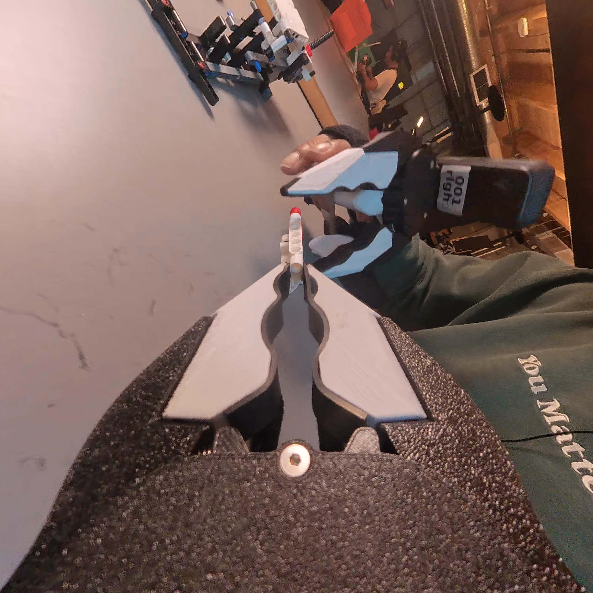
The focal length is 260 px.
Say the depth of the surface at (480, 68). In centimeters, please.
479.0 centimeters
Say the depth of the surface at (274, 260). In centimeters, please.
25.0 centimeters
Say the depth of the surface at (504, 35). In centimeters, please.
448.8 centimeters
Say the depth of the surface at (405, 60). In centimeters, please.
462.8 centimeters
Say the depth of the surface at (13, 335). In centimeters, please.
9.6 centimeters
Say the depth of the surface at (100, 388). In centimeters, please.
11.1 centimeters
